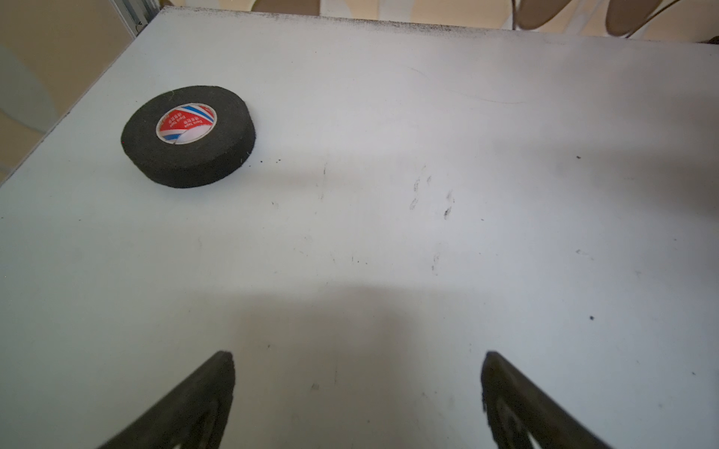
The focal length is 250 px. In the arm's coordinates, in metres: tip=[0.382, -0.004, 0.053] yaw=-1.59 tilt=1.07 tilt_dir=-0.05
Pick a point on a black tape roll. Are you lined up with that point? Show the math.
Black tape roll: at (188, 136)
Spot straight below the gripper: (353, 376)
Gap right in the image ≈ -0.125 m
Gap up in the image ≈ 0.142 m
Image right, in the arm's axes = (cos(yaw), sin(yaw)) = (cos(-1.59), sin(-1.59)) = (-0.019, -1.000)
Image up, in the arm's axes = (-sin(yaw), cos(yaw)) = (1.000, -0.019)
Move = gap right * image right + gap up * image up = -0.125 * (-0.019, -1.000) + 0.142 * (1.000, -0.019) = (0.144, 0.122) m
New position = tip + move = (0.382, -0.004) + (0.144, 0.122) = (0.526, 0.118) m
Distance to move = sqrt(0.144^2 + 0.122^2) = 0.189 m
Lined up (within 0.02 m)? 0.189 >= 0.02, so no
